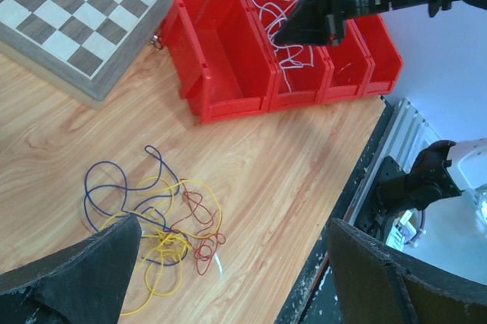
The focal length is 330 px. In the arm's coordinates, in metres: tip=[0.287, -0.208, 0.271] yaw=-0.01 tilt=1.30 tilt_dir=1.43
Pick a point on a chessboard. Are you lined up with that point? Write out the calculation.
Chessboard: pixel (77, 39)
Going straight down, the gripper lands at: (126, 277)
Offset right in the picture ≈ -0.100 m
Offset up in the picture ≈ 0.269 m
Picture right, in the arm's axes = (cos(yaw), sin(yaw)) = (cos(-0.01), sin(-0.01)) = (1.000, -0.010)
Picture up, in the arm's axes = (-sin(yaw), cos(yaw)) = (0.010, 1.000)
Move = offset right × picture right + offset up × picture up = -0.100 × (1.000, -0.010) + 0.269 × (0.010, 1.000) = (-0.097, 0.270) m
New position = tip + move = (0.287, -0.208) + (-0.097, 0.270) = (0.190, 0.062) m
Length of the move = √((-0.097)² + 0.270²) = 0.287 m
Lined up (within 0.02 m)? 0.287 ≥ 0.02, so no
